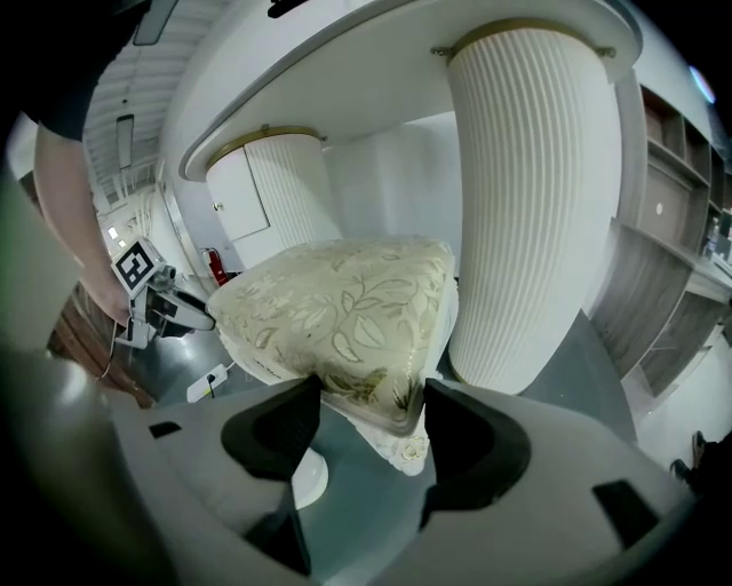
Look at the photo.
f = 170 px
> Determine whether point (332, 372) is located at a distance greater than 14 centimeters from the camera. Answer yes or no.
No
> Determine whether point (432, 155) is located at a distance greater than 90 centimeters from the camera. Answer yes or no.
No
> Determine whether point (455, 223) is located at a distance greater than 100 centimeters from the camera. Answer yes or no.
No
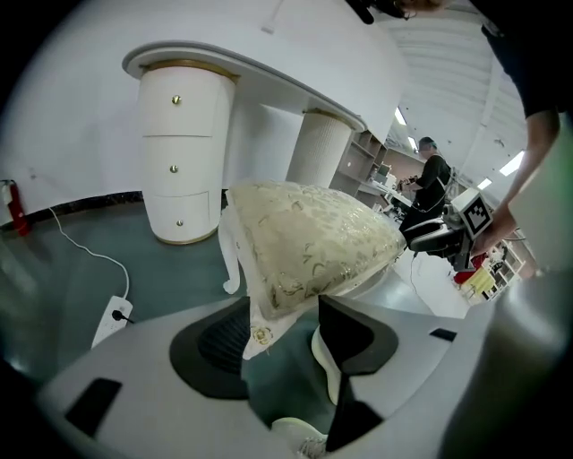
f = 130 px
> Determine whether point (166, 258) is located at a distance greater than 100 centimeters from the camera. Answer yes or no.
No
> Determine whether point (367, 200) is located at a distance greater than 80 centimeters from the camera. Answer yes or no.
Yes
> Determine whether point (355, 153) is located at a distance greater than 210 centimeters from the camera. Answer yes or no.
No
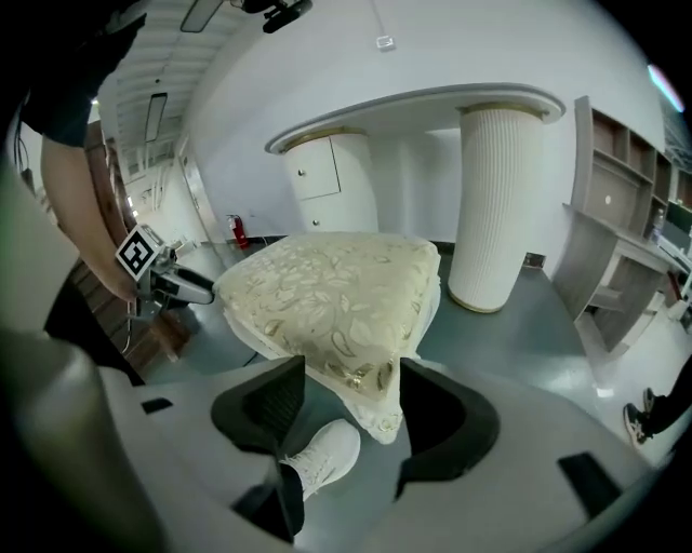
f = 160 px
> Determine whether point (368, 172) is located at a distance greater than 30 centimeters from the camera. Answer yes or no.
Yes
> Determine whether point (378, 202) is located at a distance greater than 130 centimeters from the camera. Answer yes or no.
No
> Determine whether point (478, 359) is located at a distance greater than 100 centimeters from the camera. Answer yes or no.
No
